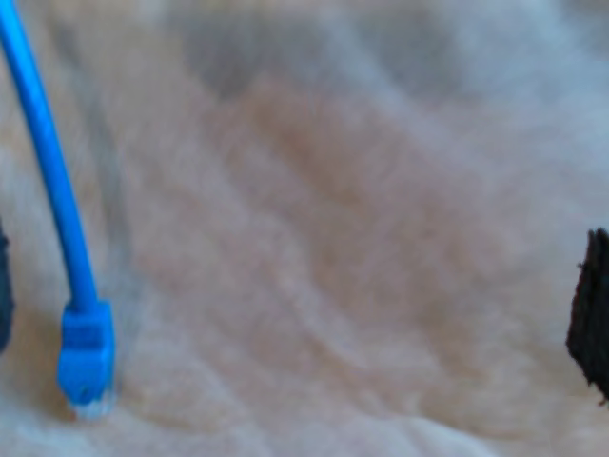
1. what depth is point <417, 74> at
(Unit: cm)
Approximately 18.9 centimetres.
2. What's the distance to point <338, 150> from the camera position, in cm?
Approximately 19.6 centimetres.
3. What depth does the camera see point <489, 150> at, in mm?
Approximately 196 millimetres.
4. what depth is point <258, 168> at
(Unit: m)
Approximately 0.197 metres.
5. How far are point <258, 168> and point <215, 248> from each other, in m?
Approximately 0.033 metres.
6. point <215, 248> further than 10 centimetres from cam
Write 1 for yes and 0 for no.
1
